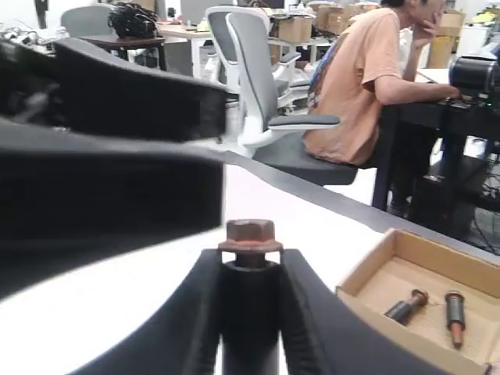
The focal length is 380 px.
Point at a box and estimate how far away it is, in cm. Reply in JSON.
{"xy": [294, 30], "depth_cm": 324.2}
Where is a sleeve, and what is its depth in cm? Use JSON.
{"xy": [380, 48], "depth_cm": 127.2}
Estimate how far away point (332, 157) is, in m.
1.560
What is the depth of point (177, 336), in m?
0.072
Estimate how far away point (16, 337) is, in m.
0.400
